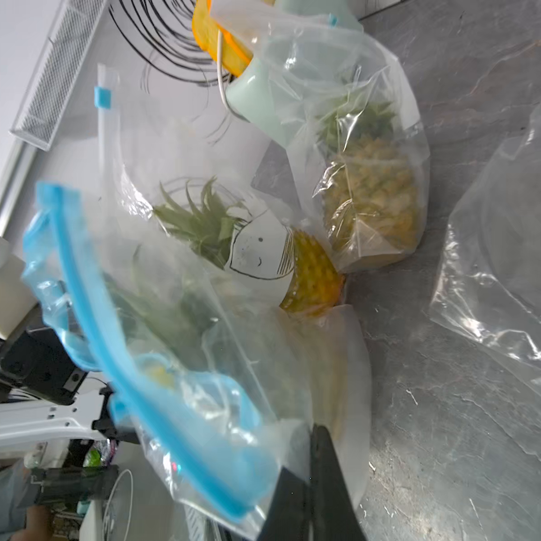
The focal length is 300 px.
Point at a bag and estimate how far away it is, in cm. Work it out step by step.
Position in the image: (340, 91)
Edges: (288, 139), (408, 83)
Size in pixels = √((408 - 288)² + (139 - 83)²) = 132 px
True size ≈ 13.6 cm
Depth = focal length · true size / size in pixels = 300 · 13.6 / 132 = 30.9 cm
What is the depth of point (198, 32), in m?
0.452
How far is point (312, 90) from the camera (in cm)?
30.7
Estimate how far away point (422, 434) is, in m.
0.263
